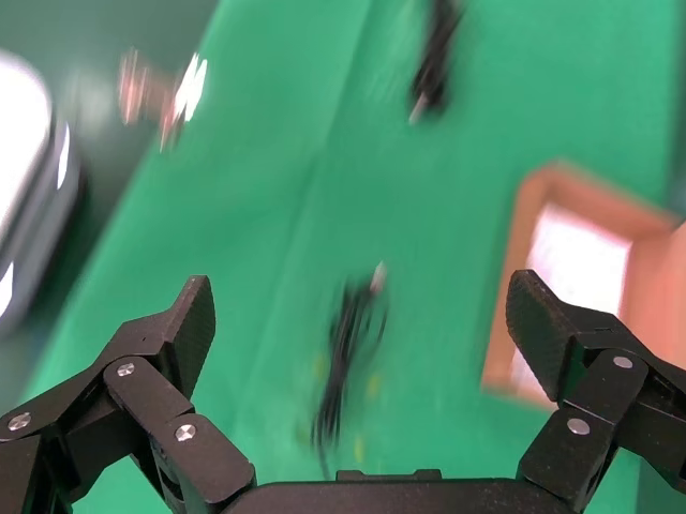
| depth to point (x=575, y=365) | 113mm |
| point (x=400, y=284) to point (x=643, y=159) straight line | 391mm |
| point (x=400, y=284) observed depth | 458mm |
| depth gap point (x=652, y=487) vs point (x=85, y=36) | 103mm |
